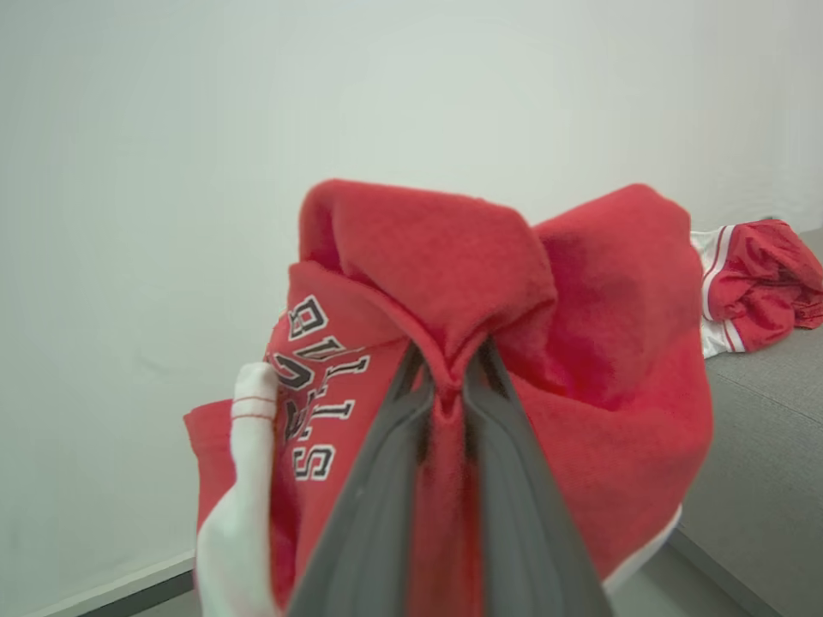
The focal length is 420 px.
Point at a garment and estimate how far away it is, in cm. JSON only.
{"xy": [765, 290], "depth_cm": 48.8}
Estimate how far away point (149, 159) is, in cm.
43.2
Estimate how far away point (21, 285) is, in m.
0.41
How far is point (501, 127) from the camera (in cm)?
63.9
